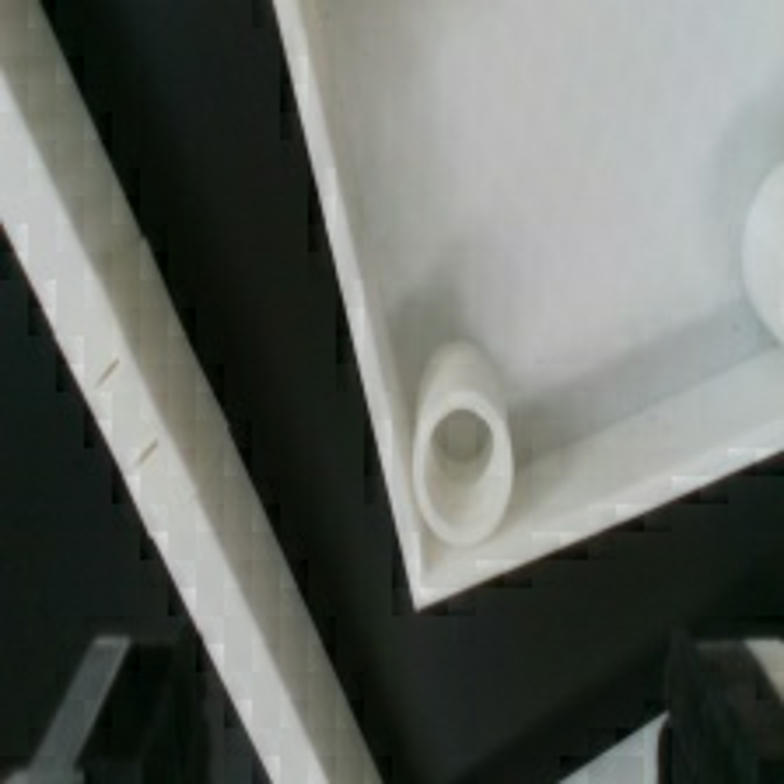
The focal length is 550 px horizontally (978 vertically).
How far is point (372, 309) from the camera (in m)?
0.18
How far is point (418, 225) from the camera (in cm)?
18.8
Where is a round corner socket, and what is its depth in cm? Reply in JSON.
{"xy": [463, 456], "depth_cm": 20.2}
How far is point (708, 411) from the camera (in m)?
0.18
